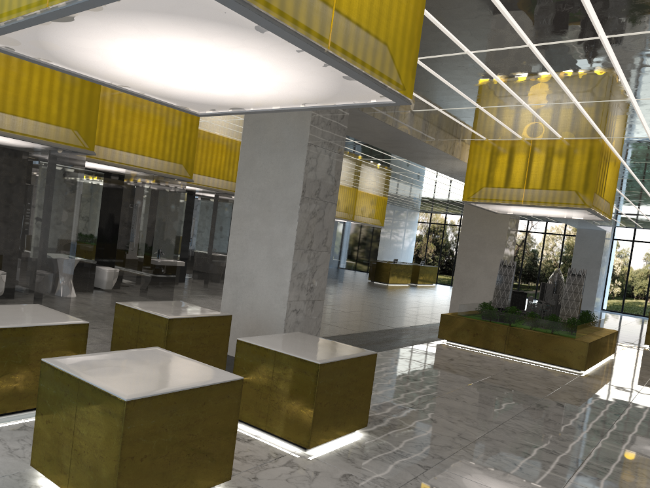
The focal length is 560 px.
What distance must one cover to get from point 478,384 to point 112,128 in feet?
34.6

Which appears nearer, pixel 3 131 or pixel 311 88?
pixel 311 88

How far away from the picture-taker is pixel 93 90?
11568 mm

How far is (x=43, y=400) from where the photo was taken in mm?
4795

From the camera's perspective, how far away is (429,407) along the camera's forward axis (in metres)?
10.1

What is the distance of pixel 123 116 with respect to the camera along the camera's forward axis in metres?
14.2

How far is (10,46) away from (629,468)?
955 cm

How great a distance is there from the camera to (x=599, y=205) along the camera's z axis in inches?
660

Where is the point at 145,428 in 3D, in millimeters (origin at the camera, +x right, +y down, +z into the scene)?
(-1471, 1543, 4428)

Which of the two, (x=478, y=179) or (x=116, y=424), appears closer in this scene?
(x=116, y=424)

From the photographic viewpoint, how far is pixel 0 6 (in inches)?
176

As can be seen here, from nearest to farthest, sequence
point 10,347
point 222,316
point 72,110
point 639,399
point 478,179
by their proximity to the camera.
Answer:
point 10,347, point 222,316, point 72,110, point 639,399, point 478,179

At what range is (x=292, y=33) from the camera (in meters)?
4.33

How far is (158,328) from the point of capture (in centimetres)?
820

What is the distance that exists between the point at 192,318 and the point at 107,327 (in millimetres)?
4500

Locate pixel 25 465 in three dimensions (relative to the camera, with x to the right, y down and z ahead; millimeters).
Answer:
(-2943, 2219, 5023)

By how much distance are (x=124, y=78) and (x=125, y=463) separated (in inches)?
161

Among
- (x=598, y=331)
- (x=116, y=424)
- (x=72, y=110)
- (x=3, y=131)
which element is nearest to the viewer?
(x=116, y=424)

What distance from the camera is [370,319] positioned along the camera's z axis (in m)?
20.4

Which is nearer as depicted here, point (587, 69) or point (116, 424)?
point (116, 424)

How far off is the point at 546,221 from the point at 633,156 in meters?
29.7

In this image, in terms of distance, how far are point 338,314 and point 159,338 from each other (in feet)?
41.9

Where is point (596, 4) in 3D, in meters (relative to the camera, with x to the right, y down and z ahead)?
(3.24, -2.95, 7.94)
